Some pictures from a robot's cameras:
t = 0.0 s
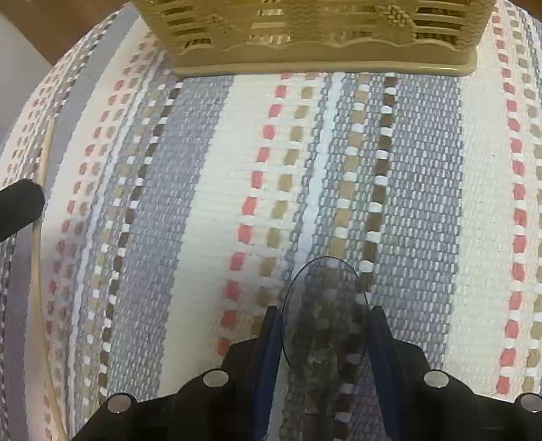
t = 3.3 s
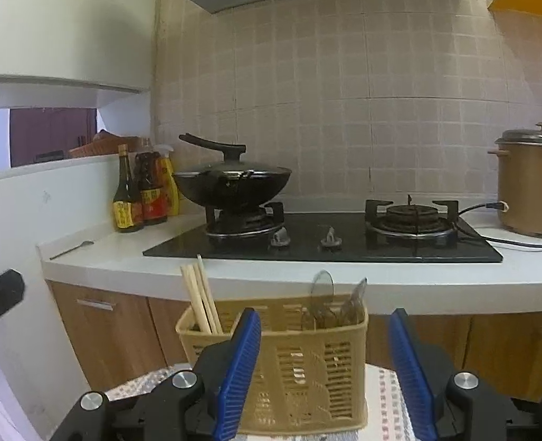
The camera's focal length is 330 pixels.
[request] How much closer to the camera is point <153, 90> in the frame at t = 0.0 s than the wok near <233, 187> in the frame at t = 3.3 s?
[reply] 20.6 inches
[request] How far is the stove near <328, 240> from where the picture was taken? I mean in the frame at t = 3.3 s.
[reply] Around 23.5 inches
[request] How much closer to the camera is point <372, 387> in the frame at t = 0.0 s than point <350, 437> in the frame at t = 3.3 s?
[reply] 7.0 inches
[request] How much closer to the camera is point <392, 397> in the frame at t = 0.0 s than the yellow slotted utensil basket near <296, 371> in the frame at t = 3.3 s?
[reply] 8.5 inches
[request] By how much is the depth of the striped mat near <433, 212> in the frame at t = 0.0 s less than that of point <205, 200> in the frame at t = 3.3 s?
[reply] 25.3 inches
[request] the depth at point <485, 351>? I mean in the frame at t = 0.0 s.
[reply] Around 4.2 inches
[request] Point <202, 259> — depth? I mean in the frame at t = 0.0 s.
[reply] Around 5.9 inches
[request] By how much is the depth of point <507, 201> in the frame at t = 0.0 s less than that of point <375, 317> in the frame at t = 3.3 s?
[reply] 13.1 inches
